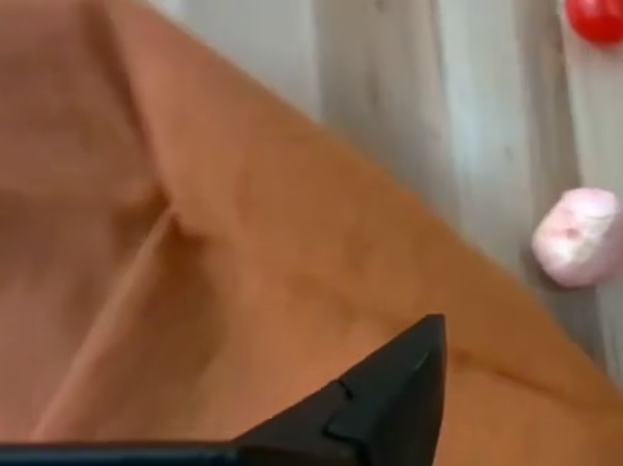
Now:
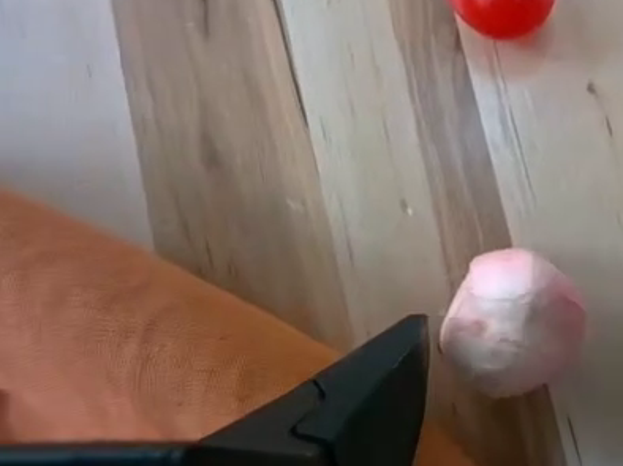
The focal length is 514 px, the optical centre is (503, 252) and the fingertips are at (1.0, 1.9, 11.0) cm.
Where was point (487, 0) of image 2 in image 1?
[592, 17]
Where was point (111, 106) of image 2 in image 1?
[301, 43]
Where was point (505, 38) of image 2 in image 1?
[598, 46]
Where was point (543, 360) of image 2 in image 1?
[608, 262]
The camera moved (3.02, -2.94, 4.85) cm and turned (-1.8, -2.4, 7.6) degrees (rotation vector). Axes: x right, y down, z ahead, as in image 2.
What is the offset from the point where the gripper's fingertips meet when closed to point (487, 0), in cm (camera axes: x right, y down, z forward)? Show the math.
In image 1: (592, 17)
Lens distortion: small
With the camera's turn undone = (592, 17) rotated by (1.8, 2.4, -7.6) degrees = (582, -16)
Shift in x = 582 - 487 = 95 px
Pixels from centre = 582 - 503 = 79 px
Depth = (focal length · move right - pixels from centre · move ahead) / shift = (514 · 3.02 - 79 · 4.85) / 95 = (1552.28 - 383.15) / 95 = 1169.13 / 95 = 12.3 cm
Right of the camera = (x - centre x) · depth / focal length = (487 - 503) · 12.3 / 514 = -0.4 cm
Down from the camera = (y - centre y) · depth / focal length = (0 - 252) · 12.3 / 514 = -6.0 cm
Offset = (right, down, depth) - fingertips = (-0.4, -6.0, 12.3) - (1.0, 1.9, 11.0) = (-1.4, -7.9, 1.3) cm
Is that point where the fingertips would close? no
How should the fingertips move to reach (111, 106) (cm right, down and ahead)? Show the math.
In image 1: (301, 43)
Lens distortion: small
With the camera's turn undone = (301, 43) rotated by (1.8, 2.4, -7.6) degrees = (296, 55)
Shift in x = 296 - 111 = 185 px
Pixels from centre = 296 - 503 = -207 px
Depth = (focal length · move right - pixels from centre · move ahead) / shift = (514 · 3.02 - (-207) · 4.85) / 185 = (1552.28 - (-1003.95)) / 185 = 2556.23 / 185 = 13.8 cm
Right of the camera ≈ -10.7 cm
Down from the camera ≈ -4.0 cm
Offset = (right, down, depth) - fingertips = (-10.7, -4.0, 13.8) - (1.0, 1.9, 11.0) = (-11.7, -5.9, 2.8) cm
Is that point where the fingertips would close? no
